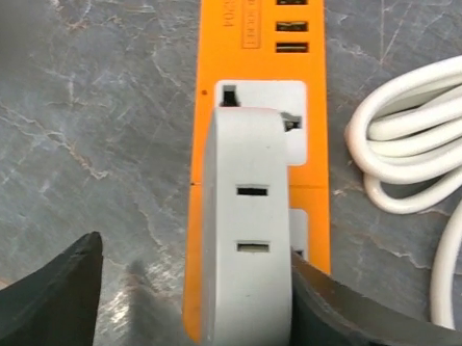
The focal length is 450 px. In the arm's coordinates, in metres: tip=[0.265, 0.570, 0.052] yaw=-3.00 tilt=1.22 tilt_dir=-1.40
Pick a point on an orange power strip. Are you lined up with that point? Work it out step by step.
Orange power strip: at (263, 41)
Going straight down, the gripper lands at: (181, 247)
Offset right in the picture: about 0.032 m
Offset up in the picture: about 0.078 m
Picture right, in the arm's axes = (cos(yaw), sin(yaw)) = (cos(-3.00), sin(-3.00)) = (-0.990, -0.141)
Picture up, in the arm's axes = (-sin(yaw), cos(yaw)) = (0.141, -0.990)
Move = offset right * picture right + offset up * picture up = 0.032 * (-0.990, -0.141) + 0.078 * (0.141, -0.990) = (-0.021, -0.082) m
New position = tip + move = (0.265, 0.570) + (-0.021, -0.082) = (0.244, 0.488) m
Length of the move = sqrt((-0.021)^2 + (-0.082)^2) = 0.085 m
Lined up (within 0.02 m)? 0.085 >= 0.02, so no
